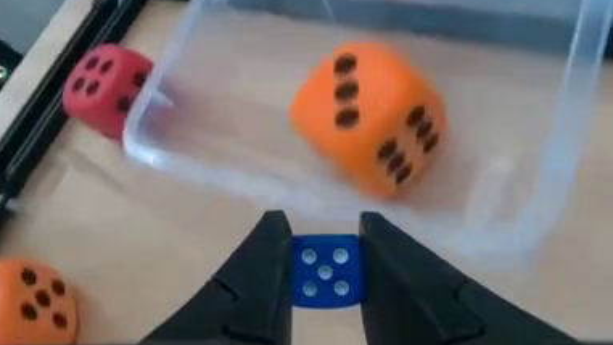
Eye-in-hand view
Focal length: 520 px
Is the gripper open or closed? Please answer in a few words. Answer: Closed around an object.
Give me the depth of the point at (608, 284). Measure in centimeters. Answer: approx. 31.7 centimetres
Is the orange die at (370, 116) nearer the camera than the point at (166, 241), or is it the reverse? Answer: the orange die at (370, 116)
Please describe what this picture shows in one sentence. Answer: A black gripper holds a small blue die with white pips above a light wooden surface, on which there are a clear plastic container with a large orange die inside, a red die and another orange die.
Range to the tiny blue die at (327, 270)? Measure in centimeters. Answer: approx. 9.8 centimetres
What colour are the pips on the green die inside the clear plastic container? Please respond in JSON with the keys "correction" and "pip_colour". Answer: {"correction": "The die inside the clear plastic container is orange, not green.", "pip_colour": "black"}
